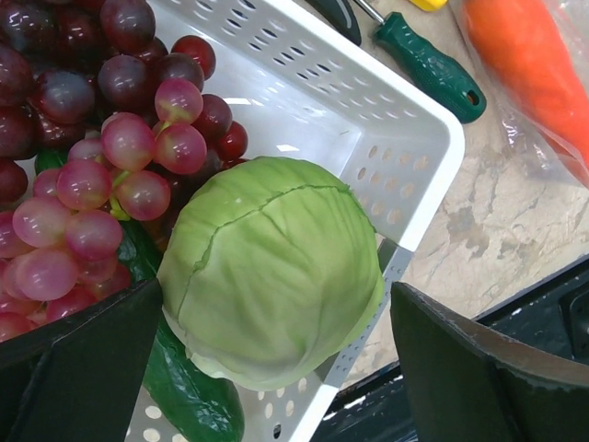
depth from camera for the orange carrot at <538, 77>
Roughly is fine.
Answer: Maybe 27 centimeters.
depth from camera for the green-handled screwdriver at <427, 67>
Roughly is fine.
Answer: Maybe 24 centimeters.
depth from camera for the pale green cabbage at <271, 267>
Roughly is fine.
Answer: Maybe 13 centimeters.
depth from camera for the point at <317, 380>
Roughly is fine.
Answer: Maybe 20 centimeters.
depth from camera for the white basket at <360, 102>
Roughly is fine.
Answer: Maybe 20 centimeters.
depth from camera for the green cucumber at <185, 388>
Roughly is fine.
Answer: Maybe 18 centimeters.
